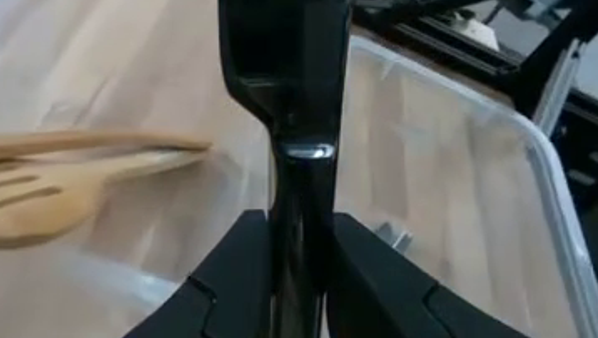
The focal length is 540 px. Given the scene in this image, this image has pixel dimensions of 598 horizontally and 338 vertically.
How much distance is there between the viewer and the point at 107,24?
53.4 centimetres

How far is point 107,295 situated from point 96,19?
305 mm

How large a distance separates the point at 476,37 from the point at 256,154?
21.52 inches

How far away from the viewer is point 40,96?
0.438m

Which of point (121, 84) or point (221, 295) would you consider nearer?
point (221, 295)

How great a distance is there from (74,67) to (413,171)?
14.00 inches

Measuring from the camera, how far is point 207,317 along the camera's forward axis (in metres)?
0.065

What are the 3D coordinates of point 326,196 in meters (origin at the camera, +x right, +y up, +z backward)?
(0.004, -0.005, -0.093)

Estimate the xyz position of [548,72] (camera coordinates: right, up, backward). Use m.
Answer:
(0.369, 0.144, -0.838)

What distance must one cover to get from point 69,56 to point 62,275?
226 mm

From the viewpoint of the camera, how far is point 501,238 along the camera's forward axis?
57.6 centimetres

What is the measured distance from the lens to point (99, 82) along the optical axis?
1.555ft

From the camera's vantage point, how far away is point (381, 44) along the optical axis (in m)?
0.774

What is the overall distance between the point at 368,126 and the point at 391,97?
0.255ft

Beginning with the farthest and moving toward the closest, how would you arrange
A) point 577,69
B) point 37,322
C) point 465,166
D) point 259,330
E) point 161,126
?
point 577,69, point 465,166, point 161,126, point 37,322, point 259,330

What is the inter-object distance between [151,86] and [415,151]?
0.964 feet

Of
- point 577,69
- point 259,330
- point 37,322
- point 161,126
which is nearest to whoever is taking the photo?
point 259,330

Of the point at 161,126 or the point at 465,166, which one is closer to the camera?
the point at 161,126

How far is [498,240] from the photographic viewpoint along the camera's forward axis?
571mm

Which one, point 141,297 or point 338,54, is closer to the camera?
point 338,54

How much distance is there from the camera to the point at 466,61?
0.815 m

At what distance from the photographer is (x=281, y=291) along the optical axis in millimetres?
94

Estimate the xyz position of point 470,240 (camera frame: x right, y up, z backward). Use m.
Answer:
(0.167, -0.070, -0.553)
